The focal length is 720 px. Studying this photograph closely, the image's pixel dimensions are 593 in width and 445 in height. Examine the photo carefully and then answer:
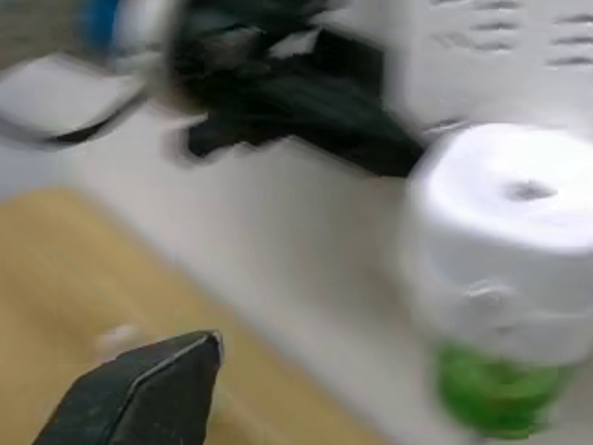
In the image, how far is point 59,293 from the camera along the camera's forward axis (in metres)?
0.553

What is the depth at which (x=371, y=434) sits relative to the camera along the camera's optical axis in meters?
0.430

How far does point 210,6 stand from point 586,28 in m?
0.121

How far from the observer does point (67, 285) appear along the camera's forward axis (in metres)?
0.558

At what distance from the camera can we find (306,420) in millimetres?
443

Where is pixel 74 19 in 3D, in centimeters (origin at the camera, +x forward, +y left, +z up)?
(26.1, 7.3, 6.8)

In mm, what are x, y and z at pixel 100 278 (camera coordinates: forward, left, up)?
(566, 144, -43)

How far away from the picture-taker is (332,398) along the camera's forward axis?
0.458 meters

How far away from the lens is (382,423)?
439 mm

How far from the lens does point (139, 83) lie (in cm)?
26.2

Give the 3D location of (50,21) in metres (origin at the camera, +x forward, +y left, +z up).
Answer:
(0.261, 0.081, 0.067)

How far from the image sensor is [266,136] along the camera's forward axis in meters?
0.267

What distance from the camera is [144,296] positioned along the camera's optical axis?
1.792ft
